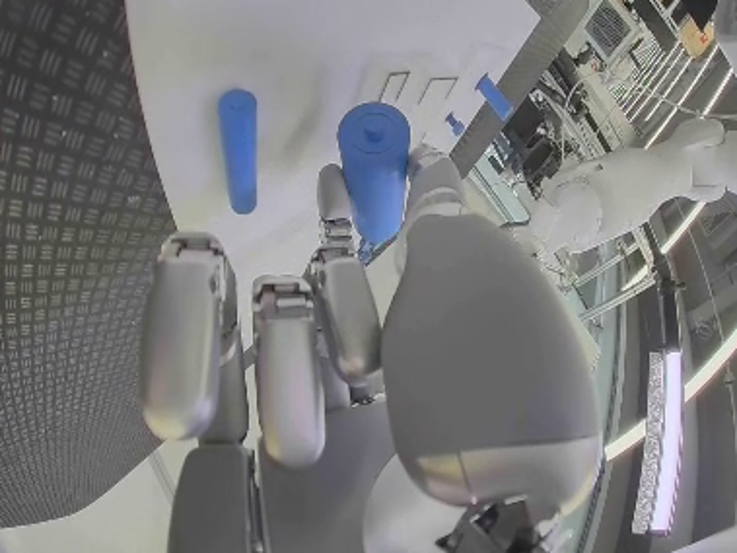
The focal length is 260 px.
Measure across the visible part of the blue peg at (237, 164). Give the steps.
True size ≈ 4.9 cm
Edge pixels: (237, 88), (237, 213)
Size in the image = 213 - 88 = 125 px
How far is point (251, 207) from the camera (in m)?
0.117
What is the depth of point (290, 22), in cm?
8.1
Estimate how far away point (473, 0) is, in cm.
14.8
